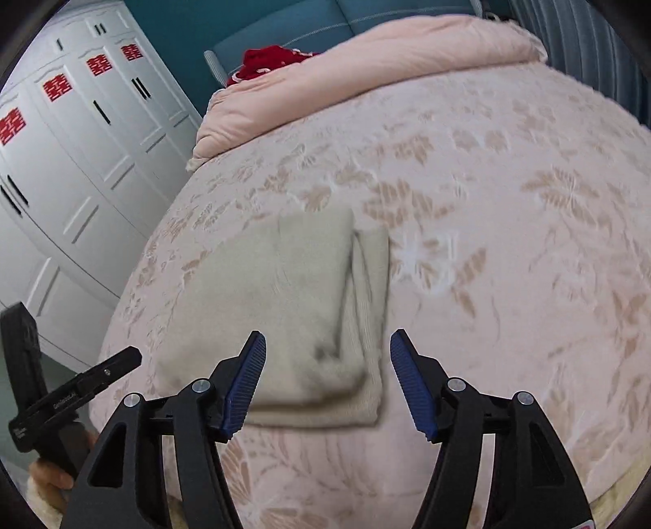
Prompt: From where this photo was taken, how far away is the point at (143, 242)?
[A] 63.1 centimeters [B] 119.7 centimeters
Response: B

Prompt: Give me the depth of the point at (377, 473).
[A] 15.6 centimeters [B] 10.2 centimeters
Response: A

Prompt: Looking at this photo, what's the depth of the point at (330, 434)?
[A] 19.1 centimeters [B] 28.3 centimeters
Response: A

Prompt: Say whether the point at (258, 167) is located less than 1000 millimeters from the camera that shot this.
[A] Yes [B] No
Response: A

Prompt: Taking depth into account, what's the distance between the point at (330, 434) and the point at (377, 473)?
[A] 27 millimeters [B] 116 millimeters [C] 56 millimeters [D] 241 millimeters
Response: C

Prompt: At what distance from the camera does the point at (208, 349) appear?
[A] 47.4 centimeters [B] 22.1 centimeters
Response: B

